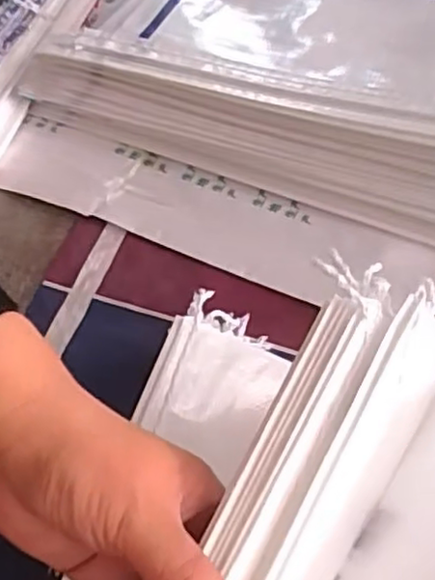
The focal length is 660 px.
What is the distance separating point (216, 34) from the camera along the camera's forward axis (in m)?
0.621

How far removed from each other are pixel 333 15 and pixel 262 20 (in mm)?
71

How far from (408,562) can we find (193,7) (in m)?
0.537

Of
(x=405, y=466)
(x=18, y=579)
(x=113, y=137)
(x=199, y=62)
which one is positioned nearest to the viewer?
(x=405, y=466)

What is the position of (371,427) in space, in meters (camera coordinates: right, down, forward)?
(0.071, 0.063, 0.299)

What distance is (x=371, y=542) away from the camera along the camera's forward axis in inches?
13.57

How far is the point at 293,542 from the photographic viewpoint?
11.15 inches

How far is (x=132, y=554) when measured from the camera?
0.262 m

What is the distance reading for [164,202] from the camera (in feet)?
2.008

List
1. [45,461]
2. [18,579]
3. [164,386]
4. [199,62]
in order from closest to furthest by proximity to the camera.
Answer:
[45,461] < [164,386] < [18,579] < [199,62]

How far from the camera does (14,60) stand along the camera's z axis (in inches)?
26.68

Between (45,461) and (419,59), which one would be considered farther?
(419,59)

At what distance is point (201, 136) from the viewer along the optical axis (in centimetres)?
60.7

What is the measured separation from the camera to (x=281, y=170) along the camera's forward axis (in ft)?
1.922

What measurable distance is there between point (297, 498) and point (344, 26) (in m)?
0.484

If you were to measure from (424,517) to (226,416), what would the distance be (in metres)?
0.158

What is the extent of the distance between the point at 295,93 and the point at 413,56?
0.116 meters

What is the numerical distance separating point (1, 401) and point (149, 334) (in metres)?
0.275

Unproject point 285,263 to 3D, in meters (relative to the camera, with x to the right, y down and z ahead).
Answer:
(0.059, -0.022, 0.557)

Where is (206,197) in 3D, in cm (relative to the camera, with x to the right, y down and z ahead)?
(-0.8, -8.4, 61.4)

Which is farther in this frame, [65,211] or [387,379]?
[65,211]

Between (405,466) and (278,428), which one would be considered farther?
(405,466)

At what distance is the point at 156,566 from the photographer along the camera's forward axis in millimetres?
259
